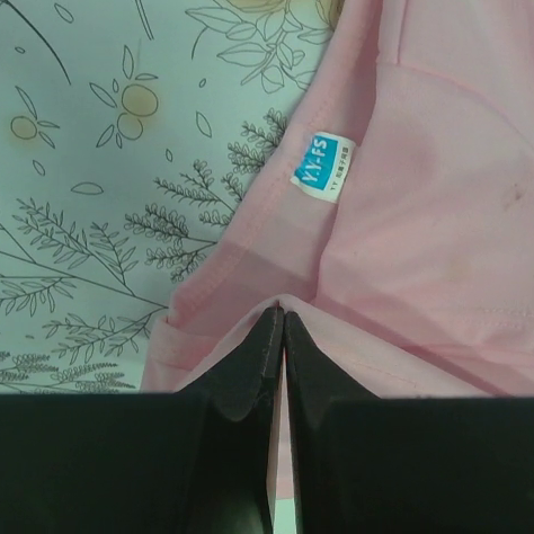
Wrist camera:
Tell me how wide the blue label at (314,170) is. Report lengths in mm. 13 millimeters
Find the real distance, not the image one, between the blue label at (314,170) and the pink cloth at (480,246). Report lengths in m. 0.087 meters
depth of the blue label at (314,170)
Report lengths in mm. 177 millimeters
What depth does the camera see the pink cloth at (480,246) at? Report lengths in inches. 8.0 inches
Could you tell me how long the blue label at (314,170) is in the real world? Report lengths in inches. 0.8 inches
